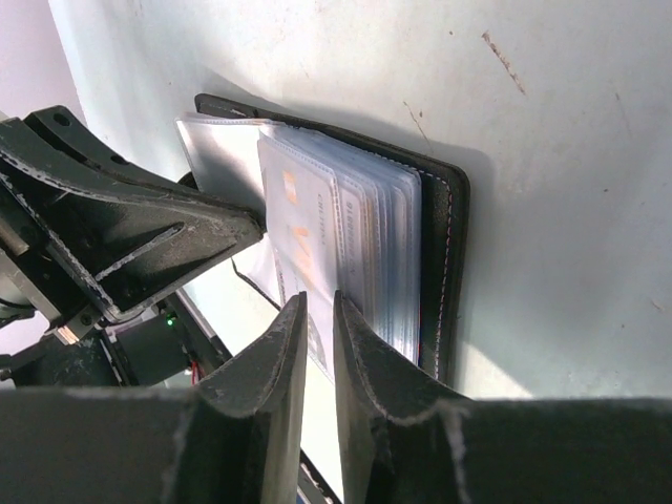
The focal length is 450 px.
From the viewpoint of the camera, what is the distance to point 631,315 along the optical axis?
0.092 meters

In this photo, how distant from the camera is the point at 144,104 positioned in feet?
1.028

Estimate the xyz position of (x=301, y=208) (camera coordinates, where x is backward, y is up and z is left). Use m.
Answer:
(-0.152, 0.015, 0.012)

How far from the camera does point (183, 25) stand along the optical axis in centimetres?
21.3

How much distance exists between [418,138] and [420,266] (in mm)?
36

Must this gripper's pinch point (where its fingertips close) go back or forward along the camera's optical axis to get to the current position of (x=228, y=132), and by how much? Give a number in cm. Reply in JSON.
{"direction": "forward", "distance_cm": 3.8}

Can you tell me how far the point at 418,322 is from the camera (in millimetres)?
141

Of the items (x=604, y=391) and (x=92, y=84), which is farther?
(x=92, y=84)

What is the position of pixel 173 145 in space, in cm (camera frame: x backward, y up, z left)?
(-29.1, 6.9, 10.6)

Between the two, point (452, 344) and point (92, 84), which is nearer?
point (452, 344)

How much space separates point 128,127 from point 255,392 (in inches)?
14.43

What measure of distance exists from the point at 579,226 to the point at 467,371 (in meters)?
0.063

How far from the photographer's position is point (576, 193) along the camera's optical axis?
9.2 cm

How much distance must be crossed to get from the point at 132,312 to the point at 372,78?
6.07 inches

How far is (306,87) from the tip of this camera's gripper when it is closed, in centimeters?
7.2

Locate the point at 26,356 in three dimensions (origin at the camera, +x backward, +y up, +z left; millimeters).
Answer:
(-376, -89, 264)

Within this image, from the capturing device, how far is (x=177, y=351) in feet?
1.439

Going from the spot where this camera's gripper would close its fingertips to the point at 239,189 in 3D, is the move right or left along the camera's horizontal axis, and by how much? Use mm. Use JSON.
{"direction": "left", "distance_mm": 38}

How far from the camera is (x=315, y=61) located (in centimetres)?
14.3

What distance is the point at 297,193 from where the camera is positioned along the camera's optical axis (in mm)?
150

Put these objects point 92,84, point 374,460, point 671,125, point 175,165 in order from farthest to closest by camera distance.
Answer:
point 92,84 → point 175,165 → point 671,125 → point 374,460

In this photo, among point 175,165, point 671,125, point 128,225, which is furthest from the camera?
point 175,165

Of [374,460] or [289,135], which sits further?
[289,135]

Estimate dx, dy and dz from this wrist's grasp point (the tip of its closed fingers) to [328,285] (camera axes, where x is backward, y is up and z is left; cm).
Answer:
(-0.5, 0.6, -0.2)

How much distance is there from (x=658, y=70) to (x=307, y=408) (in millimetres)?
247

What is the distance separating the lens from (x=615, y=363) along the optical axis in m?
0.099

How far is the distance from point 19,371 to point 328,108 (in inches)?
14.74
